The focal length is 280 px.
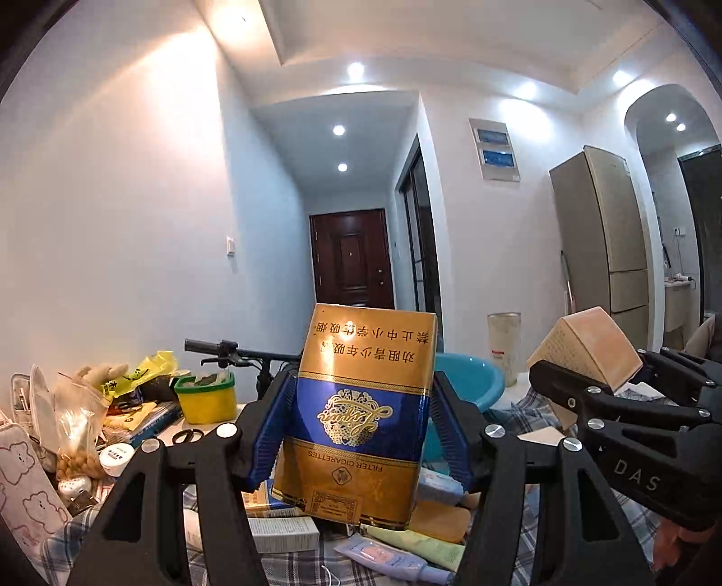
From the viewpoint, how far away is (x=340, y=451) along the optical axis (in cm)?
8.7

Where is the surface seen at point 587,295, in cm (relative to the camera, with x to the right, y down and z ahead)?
(152.2, -6.2, 140.5)

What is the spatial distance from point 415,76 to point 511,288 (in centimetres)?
166.8

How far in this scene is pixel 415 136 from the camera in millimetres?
1965

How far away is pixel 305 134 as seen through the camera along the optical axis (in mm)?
2212

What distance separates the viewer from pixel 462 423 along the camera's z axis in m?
0.076

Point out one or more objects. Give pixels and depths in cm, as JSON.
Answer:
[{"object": "yellow tub", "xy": [205, 399], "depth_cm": 47.8}, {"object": "gold-and-blue cigarette carton", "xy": [357, 415], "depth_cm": 9.2}, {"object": "cluttered table", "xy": [515, 392], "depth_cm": 51.9}, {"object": "blue basin", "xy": [469, 383], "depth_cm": 47.8}]

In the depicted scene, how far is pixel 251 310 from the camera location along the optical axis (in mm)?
1620

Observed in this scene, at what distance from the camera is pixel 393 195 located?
3554 millimetres

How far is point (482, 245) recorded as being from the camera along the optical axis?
163.8 cm

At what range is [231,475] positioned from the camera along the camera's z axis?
0.055 metres

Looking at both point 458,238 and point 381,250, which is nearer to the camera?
point 458,238

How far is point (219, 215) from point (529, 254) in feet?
6.337

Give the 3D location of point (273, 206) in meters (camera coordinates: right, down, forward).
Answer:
(-0.769, -0.863, 2.243)

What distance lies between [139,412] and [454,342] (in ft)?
5.574

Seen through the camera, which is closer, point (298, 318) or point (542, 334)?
point (542, 334)

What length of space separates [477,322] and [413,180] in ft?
5.690

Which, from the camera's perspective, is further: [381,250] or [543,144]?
[381,250]
